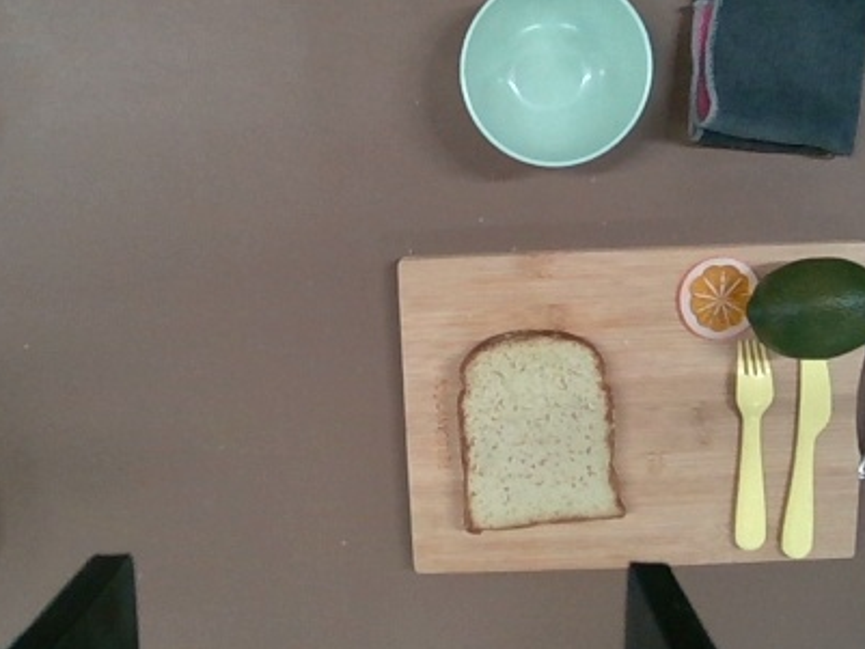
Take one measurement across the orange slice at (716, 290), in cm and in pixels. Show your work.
Actual size ≈ 5.6 cm
Edge pixels: (707, 336), (723, 258)
Size in pixels = √((723 − 707)² + (336 − 258)²) = 80 px
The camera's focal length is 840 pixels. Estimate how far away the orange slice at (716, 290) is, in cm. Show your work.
Depth = focal length × actual size ÷ size in pixels = 840 × 5.6 ÷ 80 = 58.8 cm
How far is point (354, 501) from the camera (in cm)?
62.5
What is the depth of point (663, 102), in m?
0.572
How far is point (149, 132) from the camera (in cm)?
58.4
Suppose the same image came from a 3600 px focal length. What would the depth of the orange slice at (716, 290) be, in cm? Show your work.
Depth = focal length × actual size ÷ size in pixels = 3600 × 5.6 ÷ 80 = 252.0 cm
